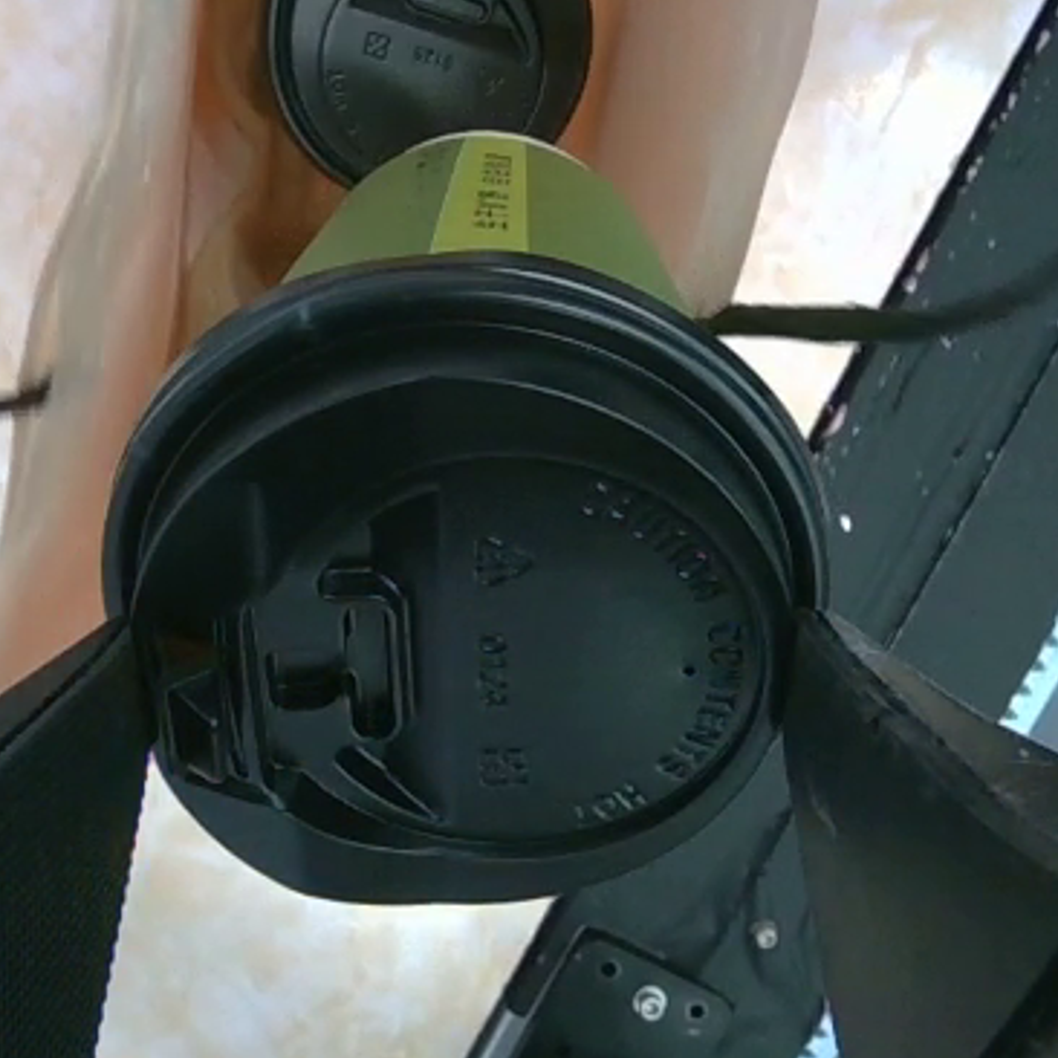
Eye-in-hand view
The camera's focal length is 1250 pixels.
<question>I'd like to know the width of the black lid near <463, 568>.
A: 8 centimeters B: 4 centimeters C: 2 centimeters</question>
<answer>A: 8 centimeters</answer>
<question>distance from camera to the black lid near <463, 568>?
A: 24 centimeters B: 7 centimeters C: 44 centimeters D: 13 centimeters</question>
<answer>D: 13 centimeters</answer>
